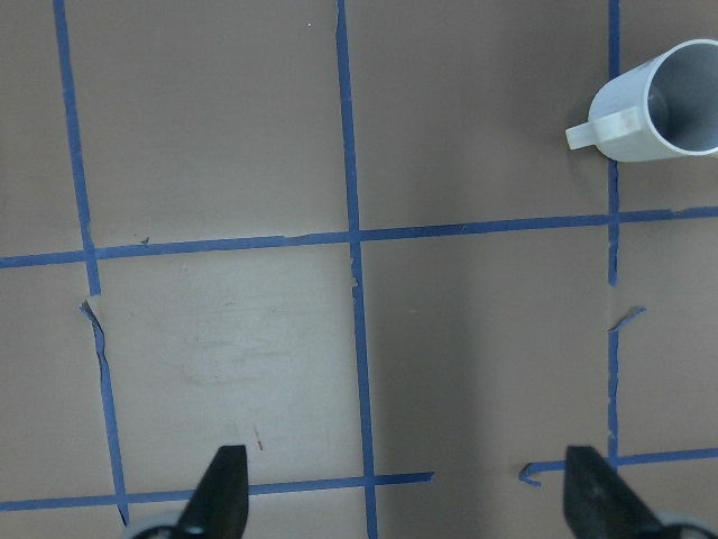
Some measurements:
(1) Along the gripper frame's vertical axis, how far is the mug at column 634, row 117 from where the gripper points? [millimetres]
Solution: 146 mm up.
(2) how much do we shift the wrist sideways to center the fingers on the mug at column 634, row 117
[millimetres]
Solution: 187 mm right.
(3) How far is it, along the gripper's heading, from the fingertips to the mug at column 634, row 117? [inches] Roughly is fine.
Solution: ~9 in.
